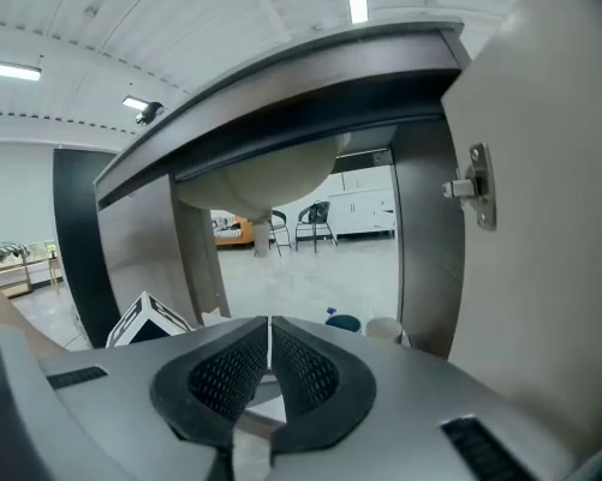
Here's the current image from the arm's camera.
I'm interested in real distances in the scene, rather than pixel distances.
**Question:** What is the direct line distance between the spot at pixel (321,250) and the spot at pixel (382,223)?
**Answer:** 98.4 centimeters

**Question:** Range to the spot at pixel (232,305)?
**Answer:** 124.4 centimeters

**Question:** Can the camera see the teal cup right now? (yes/no)
**Answer:** Yes

